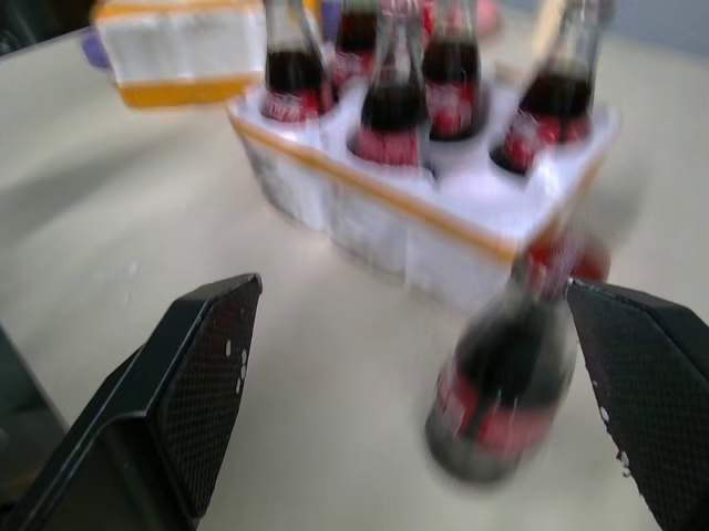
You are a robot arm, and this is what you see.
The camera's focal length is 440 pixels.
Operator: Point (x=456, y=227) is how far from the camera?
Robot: 0.251 metres
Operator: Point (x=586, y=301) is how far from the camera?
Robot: 0.093 metres
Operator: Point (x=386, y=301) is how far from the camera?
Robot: 0.339 metres
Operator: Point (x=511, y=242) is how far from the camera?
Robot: 0.241 metres
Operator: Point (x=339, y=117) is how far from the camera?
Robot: 0.328 metres
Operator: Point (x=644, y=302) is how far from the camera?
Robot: 0.075 metres
